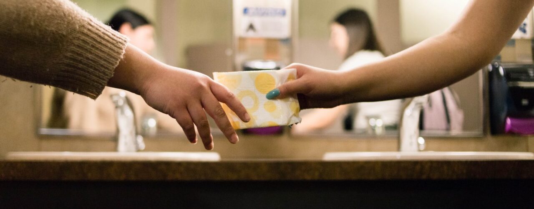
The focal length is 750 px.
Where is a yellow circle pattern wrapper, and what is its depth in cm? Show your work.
Pixel: (257, 99)
Edge pixels: (213, 77), (298, 114)
Apparent size = sqrt((298 - 213)^2 + (114 - 77)^2) = 93 px
Real size: about 11.0 cm
Depth = focal length * real size / apparent size = 750 * 11.0 / 93 = 88.7 cm
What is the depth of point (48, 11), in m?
0.862
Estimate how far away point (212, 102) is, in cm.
90.0
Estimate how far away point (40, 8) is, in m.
0.860
